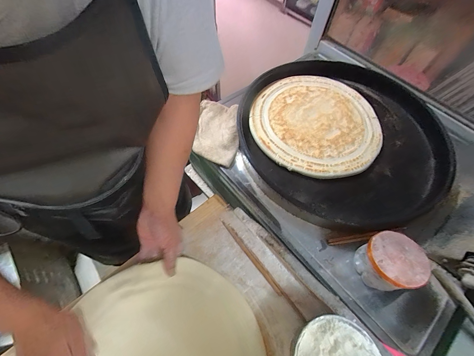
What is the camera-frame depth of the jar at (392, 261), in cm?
42.1
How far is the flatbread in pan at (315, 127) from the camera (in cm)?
62.7
